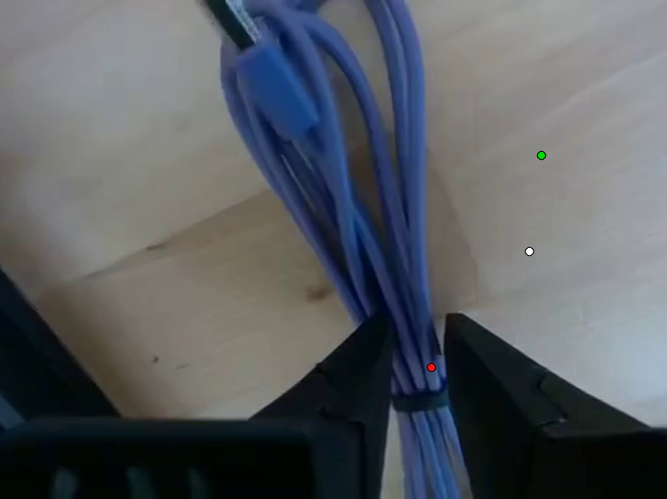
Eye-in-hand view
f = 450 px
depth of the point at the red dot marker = 102 millimeters
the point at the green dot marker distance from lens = 89 millimeters
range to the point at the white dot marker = 97 millimeters
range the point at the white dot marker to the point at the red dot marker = 35 millimeters
